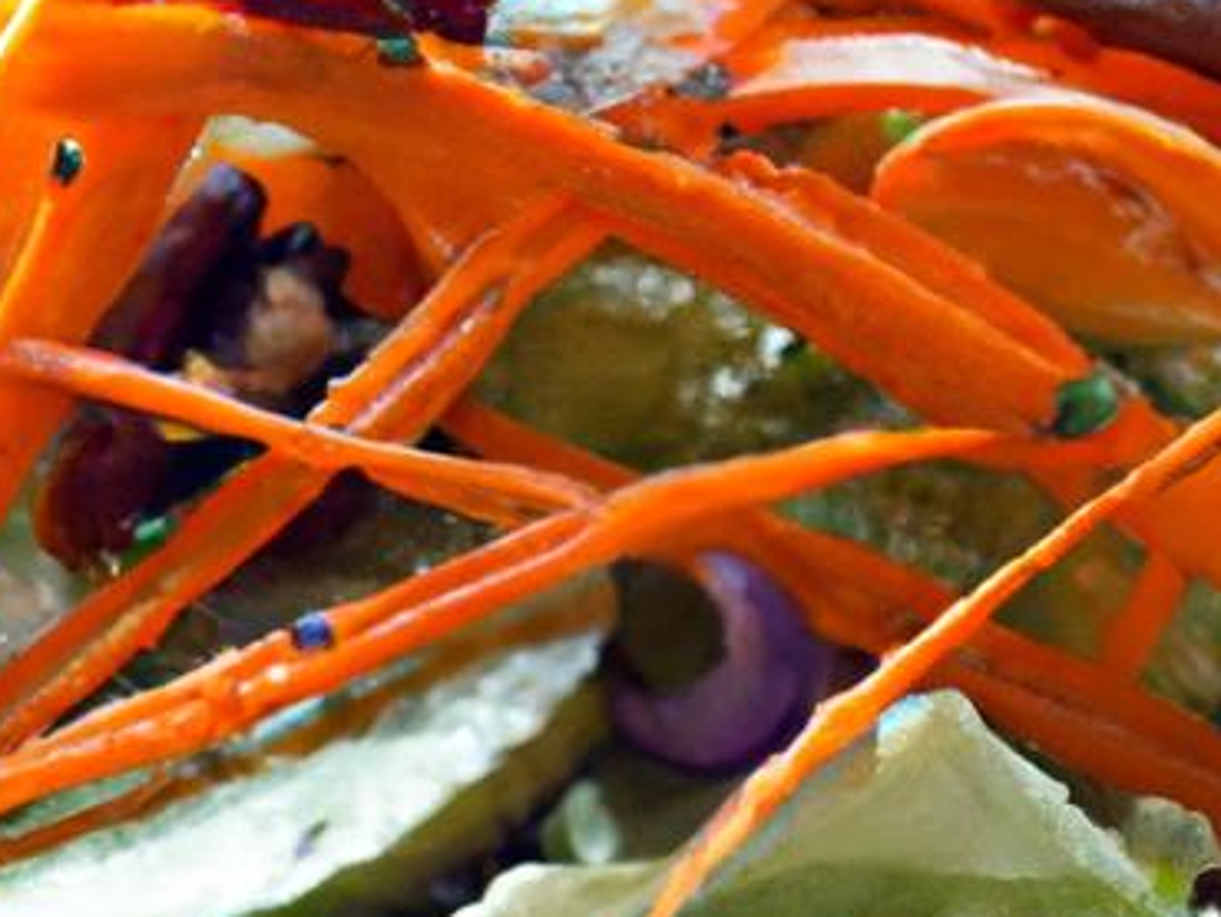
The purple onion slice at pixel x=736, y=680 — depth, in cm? The depth of the purple onion slice at pixel x=736, y=680 is 29.3cm.
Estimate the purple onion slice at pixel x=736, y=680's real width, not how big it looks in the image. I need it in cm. For the purple onion slice at pixel x=736, y=680, the width is 1.5cm.
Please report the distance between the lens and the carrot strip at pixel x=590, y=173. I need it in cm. The estimated depth of the carrot strip at pixel x=590, y=173 from the camera is 27.2cm.
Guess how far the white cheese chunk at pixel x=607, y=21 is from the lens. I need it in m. The white cheese chunk at pixel x=607, y=21 has a depth from the camera of 0.290m.
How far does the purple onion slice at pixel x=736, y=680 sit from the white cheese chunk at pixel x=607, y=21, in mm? A string stretched from the white cheese chunk at pixel x=607, y=21 to the purple onion slice at pixel x=736, y=680 would measure 48mm.
